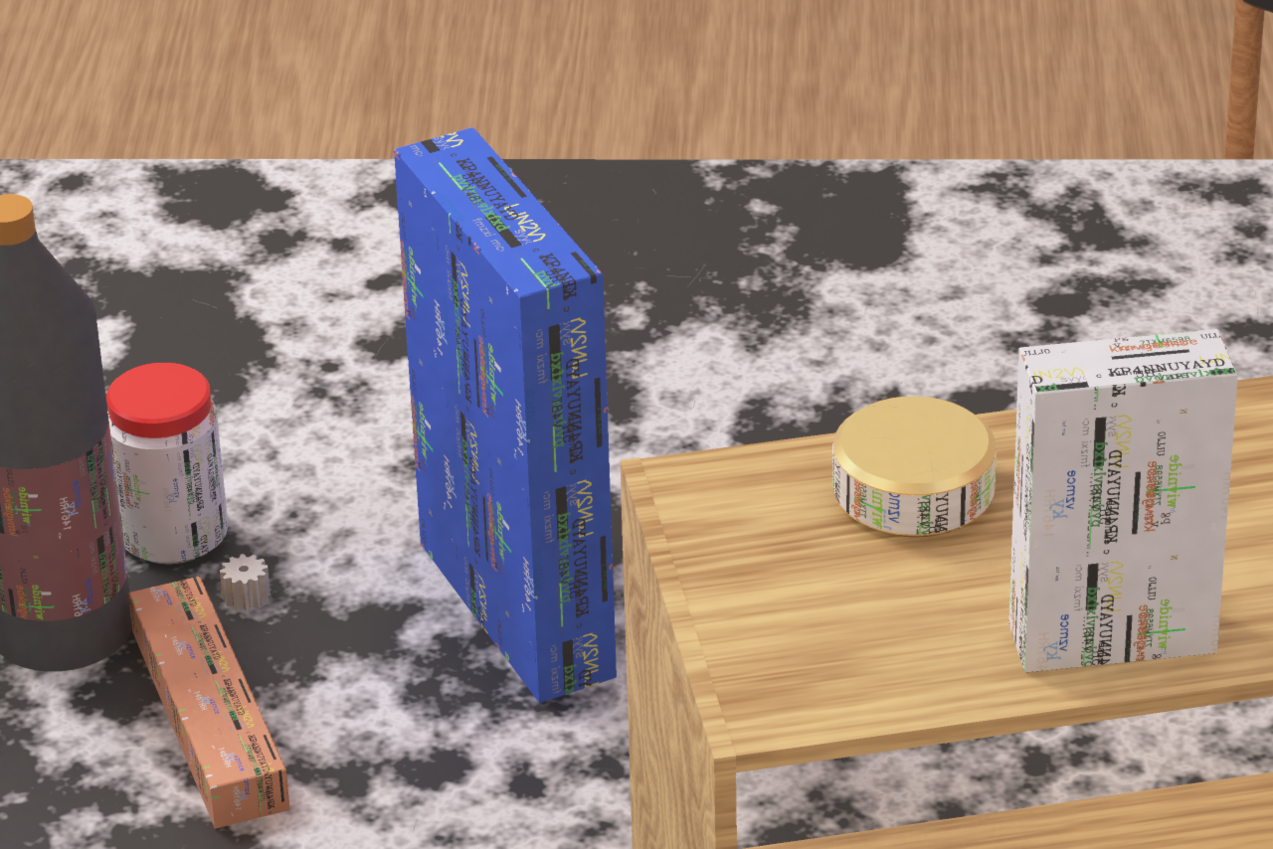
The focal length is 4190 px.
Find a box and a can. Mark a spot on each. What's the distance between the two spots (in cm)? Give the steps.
Box: pixel (209, 703), depth ≈ 249.6 cm
Can: pixel (914, 466), depth ≈ 216.6 cm
Offset across the image ≈ 42.3 cm
Depth offset = 249.6 - 216.6 = 33.0 cm
Distance = √(offset across the image² + depth offset²) = √(42.3² + 33.0²) = 53.6 cm
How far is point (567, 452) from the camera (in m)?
2.441
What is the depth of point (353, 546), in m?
2.670
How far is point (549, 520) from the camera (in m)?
2.463
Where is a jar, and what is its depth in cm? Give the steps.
Pixel: (167, 462)
Opposite edges: (156, 363), (180, 562)
Size in the image = √((180 - 156)² + (562 - 363)²) = 200 px
Actual size ≈ 12.8 cm
Depth = focal length · actual size / size in the image = 4190 · 12.8 / 200 = 268.2 cm
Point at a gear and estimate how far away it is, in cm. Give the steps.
Pixel: (245, 583)
Opposite edges: (242, 555), (247, 610)
Size in the image = √((247 - 242)² + (610 - 555)²) = 55 px
Actual size ≈ 3.5 cm
Depth = focal length · actual size / size in the image = 4190 · 3.5 / 55 = 266.6 cm
